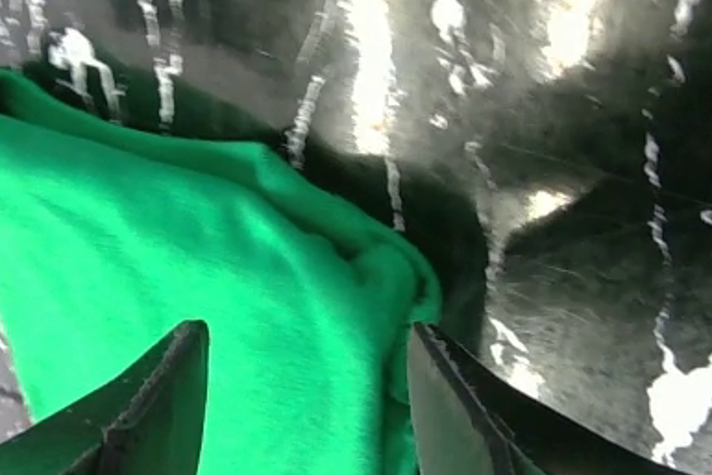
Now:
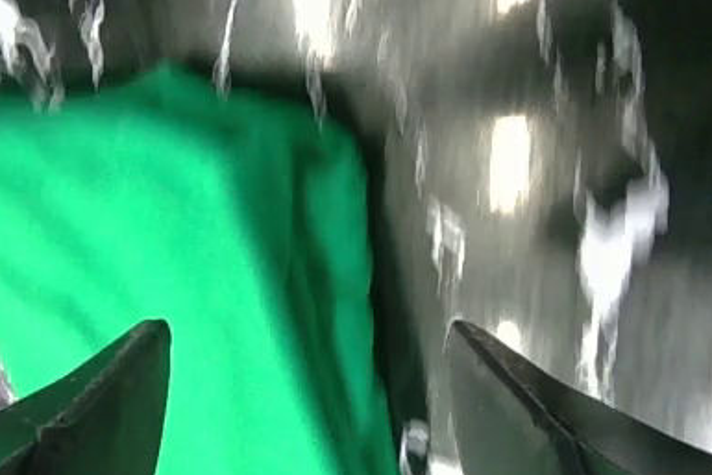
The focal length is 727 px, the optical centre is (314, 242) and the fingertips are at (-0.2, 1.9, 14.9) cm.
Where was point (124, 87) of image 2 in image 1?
[195, 143]
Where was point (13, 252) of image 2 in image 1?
[51, 268]
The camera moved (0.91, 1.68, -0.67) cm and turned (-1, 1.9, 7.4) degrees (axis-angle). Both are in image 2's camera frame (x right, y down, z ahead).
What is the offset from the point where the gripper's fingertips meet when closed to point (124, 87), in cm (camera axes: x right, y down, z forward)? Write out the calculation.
Same point in image 1: (195, 143)
Lens distortion: small
Corrected for the turn = (195, 143) rotated by (1, -1.9, -7.4) degrees = (157, 147)
Shift in y = 147 - 87 = 60 px
Pixels from centre = 147 - 242 = -95 px
Depth = (focal length * move down - pixels from centre * move ahead) / shift = (727 * 1.68 - (-95) * (-0.67)) / 60 = (1221.36 - 63.65) / 60 = 1157.71 / 60 = 19.3 cm
Right of the camera = (x - centre x) * depth / focal length = (124 - 314) * 19.3 / 727 = -5.0 cm
Down from the camera = (y - centre y) * depth / focal length = (87 - 242) * 19.3 / 727 = -4.1 cm
Offset = (right, down, depth) - fingertips = (-5.0, -4.1, 19.3) - (-0.2, 1.9, 14.9) = (-4.8, -6.0, 4.4) cm
Between the fingers? no
